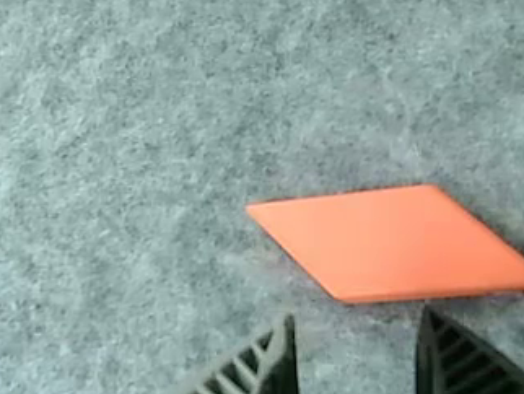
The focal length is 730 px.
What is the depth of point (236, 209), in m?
0.182
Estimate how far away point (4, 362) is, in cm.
19.4
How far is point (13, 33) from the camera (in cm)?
22.5
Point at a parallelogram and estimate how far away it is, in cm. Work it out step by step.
Pixel: (396, 241)
Endpoints: (397, 187), (404, 299)
Size in the image = sqrt((404 - 397)^2 + (299 - 187)^2) = 112 px
Real size ≈ 2.5 cm
Depth = focal length * real size / size in the image = 730 * 2.5 / 112 = 16.3 cm
